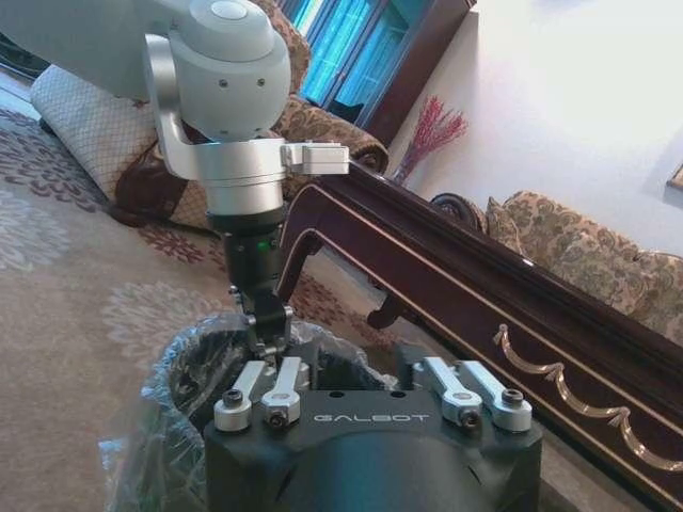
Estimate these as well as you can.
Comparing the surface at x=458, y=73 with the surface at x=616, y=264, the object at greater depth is the surface at x=458, y=73.
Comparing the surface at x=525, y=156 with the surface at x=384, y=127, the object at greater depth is the surface at x=384, y=127.
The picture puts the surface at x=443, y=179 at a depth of 314 centimetres.
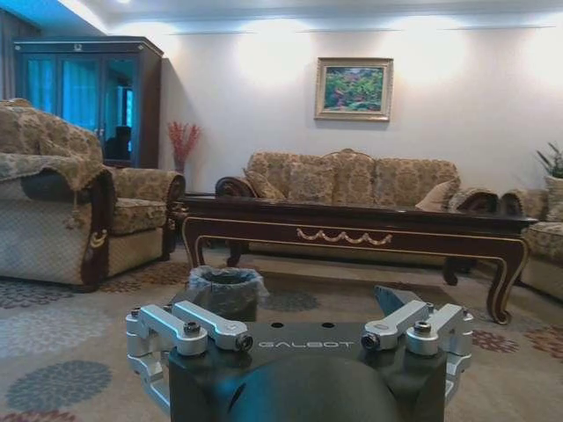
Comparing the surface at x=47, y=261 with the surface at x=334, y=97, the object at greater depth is the surface at x=334, y=97.
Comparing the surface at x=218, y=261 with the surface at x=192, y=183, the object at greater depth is the surface at x=192, y=183.
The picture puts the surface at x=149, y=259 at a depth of 234 centimetres.
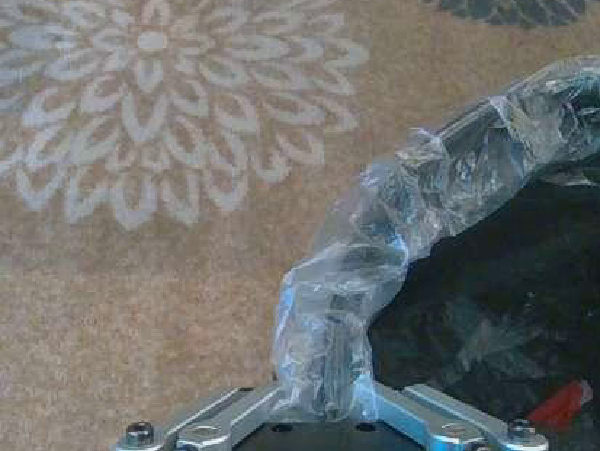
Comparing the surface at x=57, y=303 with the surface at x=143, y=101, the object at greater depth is the surface at x=143, y=101.
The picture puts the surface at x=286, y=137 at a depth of 57 centimetres.
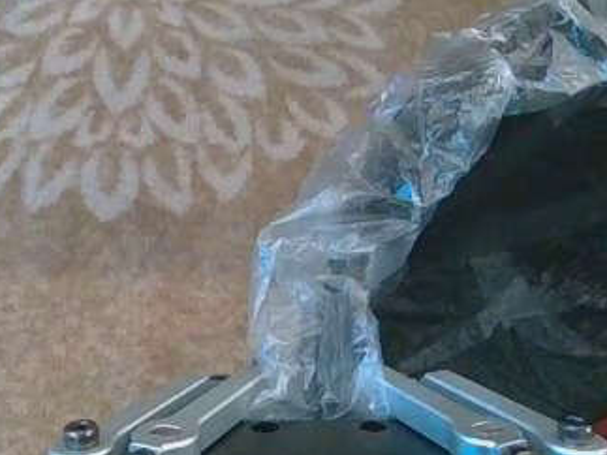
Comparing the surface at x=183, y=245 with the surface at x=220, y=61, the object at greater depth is the surface at x=220, y=61.
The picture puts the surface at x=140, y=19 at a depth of 59 centimetres.
